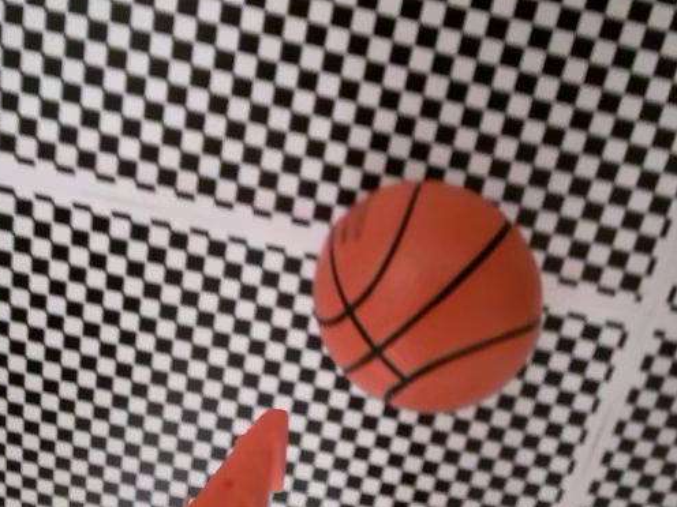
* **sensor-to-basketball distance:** 111 millimeters
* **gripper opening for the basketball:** 57 millimeters
